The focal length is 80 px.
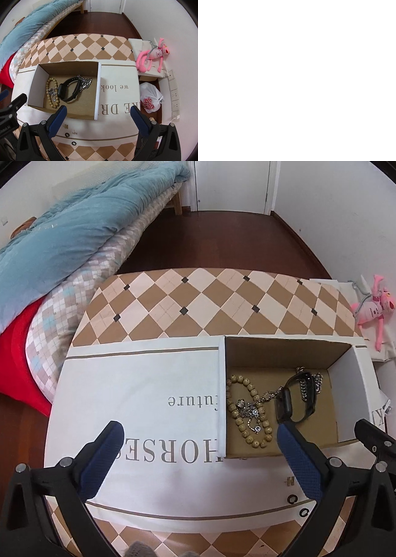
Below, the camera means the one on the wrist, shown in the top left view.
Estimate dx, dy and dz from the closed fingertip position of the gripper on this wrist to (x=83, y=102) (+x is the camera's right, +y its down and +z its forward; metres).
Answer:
(-0.041, 0.013, 0.074)

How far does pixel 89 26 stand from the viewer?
3.438ft

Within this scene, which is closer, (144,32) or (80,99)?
(80,99)

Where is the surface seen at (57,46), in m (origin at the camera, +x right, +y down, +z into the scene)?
(-0.183, -0.167, 0.277)

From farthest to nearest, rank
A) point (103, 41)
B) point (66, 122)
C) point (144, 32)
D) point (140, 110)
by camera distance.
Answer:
point (144, 32), point (140, 110), point (103, 41), point (66, 122)

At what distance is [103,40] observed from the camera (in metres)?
0.287

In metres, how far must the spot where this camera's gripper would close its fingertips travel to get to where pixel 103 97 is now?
0.082

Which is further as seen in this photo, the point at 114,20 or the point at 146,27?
the point at 114,20

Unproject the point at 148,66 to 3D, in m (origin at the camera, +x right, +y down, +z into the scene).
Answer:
(0.435, -0.153, 0.550)

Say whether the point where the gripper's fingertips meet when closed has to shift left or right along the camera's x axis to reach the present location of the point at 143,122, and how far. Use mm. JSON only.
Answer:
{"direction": "right", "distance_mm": 49}

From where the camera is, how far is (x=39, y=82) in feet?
0.588

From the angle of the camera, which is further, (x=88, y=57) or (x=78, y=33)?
(x=78, y=33)

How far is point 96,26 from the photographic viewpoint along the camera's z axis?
1.051 m

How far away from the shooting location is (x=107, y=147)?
161mm

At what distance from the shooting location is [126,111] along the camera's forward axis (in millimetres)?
198

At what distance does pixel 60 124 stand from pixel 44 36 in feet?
2.226

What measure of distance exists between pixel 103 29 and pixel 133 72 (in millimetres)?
1161

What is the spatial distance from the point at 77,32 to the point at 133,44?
0.869 meters

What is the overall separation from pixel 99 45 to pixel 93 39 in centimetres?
4.6

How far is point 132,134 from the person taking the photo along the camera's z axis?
17.4cm

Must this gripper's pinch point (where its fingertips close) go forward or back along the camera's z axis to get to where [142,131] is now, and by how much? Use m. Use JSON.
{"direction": "back", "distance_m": 0.066}

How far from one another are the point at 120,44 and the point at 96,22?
1.333 m

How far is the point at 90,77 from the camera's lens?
0.743 ft

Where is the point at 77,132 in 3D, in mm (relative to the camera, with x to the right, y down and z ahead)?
(-58, 134, 175)

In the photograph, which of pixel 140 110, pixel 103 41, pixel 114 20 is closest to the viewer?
pixel 103 41

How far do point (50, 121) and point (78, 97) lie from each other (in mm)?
144

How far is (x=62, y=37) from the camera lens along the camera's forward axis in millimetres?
298
